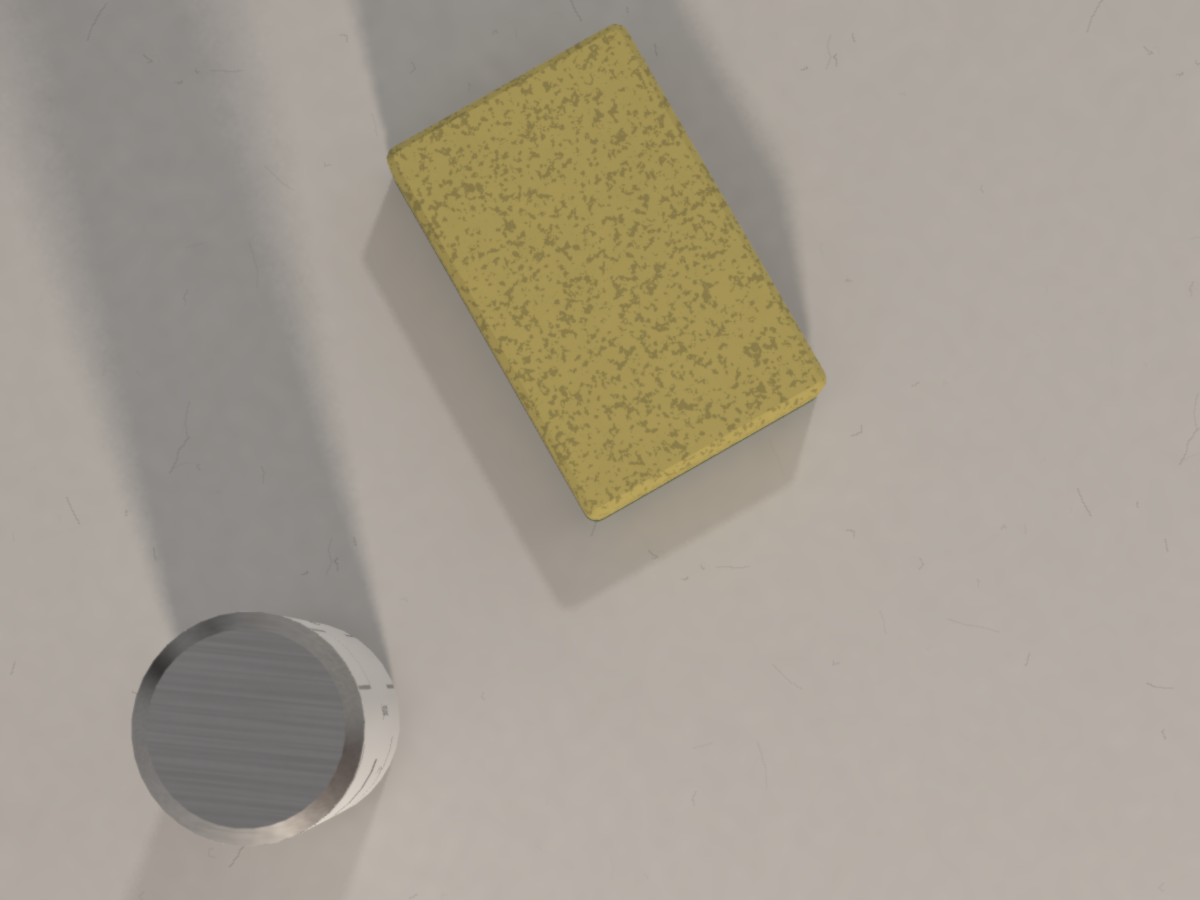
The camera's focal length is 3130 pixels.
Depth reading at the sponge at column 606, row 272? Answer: 81.7 cm
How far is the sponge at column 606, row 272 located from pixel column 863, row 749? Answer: 14.6 cm
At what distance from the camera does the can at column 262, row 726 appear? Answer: 70.6 cm
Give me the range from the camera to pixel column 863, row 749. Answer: 83.9 cm
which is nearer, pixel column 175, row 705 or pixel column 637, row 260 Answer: pixel column 175, row 705
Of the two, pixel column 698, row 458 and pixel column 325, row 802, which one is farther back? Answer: pixel column 698, row 458
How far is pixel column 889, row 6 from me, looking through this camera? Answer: 85.4 cm
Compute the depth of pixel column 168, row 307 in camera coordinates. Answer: 84.8 cm
